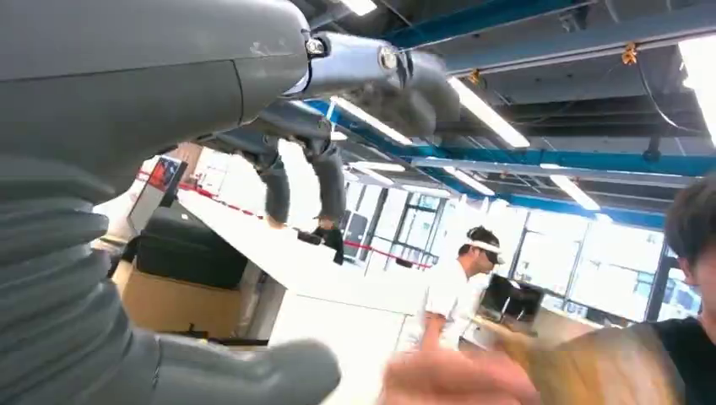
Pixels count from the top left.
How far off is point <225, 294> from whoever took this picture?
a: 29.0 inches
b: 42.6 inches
a
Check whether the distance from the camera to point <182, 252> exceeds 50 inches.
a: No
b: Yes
a
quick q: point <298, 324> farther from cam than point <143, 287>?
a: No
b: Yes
a
